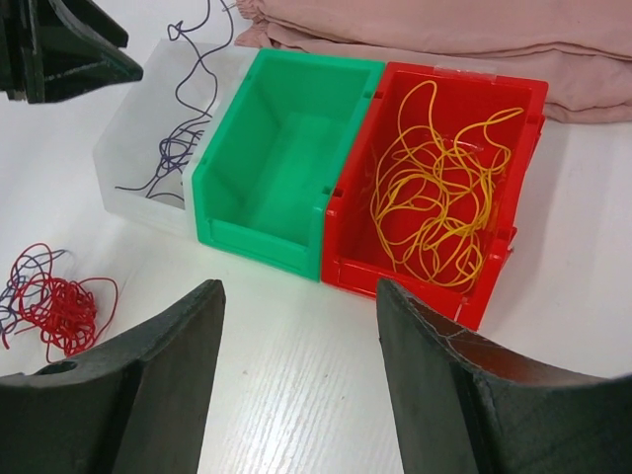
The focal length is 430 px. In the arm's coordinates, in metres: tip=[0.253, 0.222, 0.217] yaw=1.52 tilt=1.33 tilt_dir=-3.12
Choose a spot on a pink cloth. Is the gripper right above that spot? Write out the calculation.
Pink cloth: pixel (625, 54)
Spot straight below the gripper: (376, 368)
Offset right in the picture: about 0.229 m
Offset up in the picture: about 0.239 m
Picture right, in the arm's axes = (cos(yaw), sin(yaw)) = (cos(1.52), sin(1.52)) = (0.051, 0.999)
Picture up, in the arm's axes = (-sin(yaw), cos(yaw)) = (-0.999, 0.051)
Move = offset right * picture right + offset up * picture up = 0.229 * (0.051, 0.999) + 0.239 * (-0.999, 0.051) = (-0.227, 0.241) m
Goal = tip + move = (0.253, 0.222) + (-0.227, 0.241) = (0.026, 0.463) m
Length of the move = sqrt((-0.227)^2 + 0.241^2) = 0.331 m
Lined up (within 0.02 m)? 0.331 >= 0.02, so no
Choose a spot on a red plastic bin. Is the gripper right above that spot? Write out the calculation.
Red plastic bin: pixel (474, 94)
Spot straight below the gripper: (376, 368)
Offset right in the picture: about 0.098 m
Offset up in the picture: about 0.186 m
Picture right, in the arm's axes = (cos(yaw), sin(yaw)) = (cos(1.52), sin(1.52)) = (0.051, 0.999)
Picture up, in the arm's axes = (-sin(yaw), cos(yaw)) = (-0.999, 0.051)
Move = offset right * picture right + offset up * picture up = 0.098 * (0.051, 0.999) + 0.186 * (-0.999, 0.051) = (-0.181, 0.107) m
Goal = tip + move = (0.253, 0.222) + (-0.181, 0.107) = (0.072, 0.329) m
Length of the move = sqrt((-0.181)^2 + 0.107^2) = 0.210 m
Lined up (within 0.02 m)? 0.210 >= 0.02, so no
